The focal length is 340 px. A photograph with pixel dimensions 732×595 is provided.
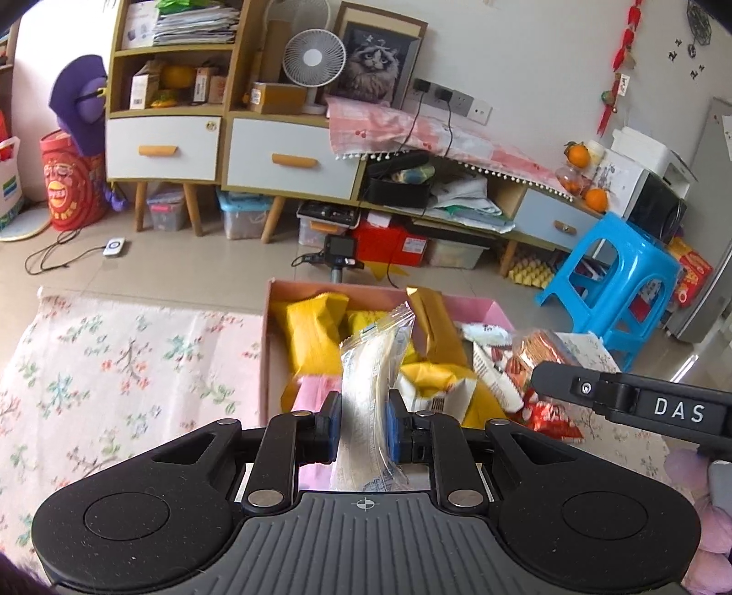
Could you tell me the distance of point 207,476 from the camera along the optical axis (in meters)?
0.064

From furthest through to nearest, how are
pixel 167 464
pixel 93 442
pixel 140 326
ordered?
pixel 140 326 > pixel 93 442 > pixel 167 464

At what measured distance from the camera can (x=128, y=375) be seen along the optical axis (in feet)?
0.772

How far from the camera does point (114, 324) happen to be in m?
0.266

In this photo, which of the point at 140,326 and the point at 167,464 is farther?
the point at 140,326

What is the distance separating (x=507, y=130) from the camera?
110.0cm

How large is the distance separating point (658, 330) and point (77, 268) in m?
2.582

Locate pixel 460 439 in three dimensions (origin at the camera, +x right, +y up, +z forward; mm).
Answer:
(25, -33, 84)

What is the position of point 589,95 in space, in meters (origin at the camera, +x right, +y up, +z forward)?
(0.929, 0.921, 0.980)

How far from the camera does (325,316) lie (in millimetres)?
279

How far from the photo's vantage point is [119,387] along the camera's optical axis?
22.4cm

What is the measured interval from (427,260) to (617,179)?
91.0 centimetres

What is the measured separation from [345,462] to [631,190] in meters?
1.468

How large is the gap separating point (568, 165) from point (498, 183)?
15.95 inches

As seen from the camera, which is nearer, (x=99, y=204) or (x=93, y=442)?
(x=93, y=442)

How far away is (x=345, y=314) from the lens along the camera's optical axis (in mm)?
324

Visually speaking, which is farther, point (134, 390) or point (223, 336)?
point (223, 336)

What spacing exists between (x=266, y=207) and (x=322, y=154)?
0.247 metres

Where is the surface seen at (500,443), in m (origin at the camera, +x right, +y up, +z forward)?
(0.035, -0.034, 0.081)

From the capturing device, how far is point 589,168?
1.129 m

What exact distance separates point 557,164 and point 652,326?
29.82 inches

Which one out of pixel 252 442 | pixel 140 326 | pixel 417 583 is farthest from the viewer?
pixel 140 326

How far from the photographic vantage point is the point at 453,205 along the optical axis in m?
1.001
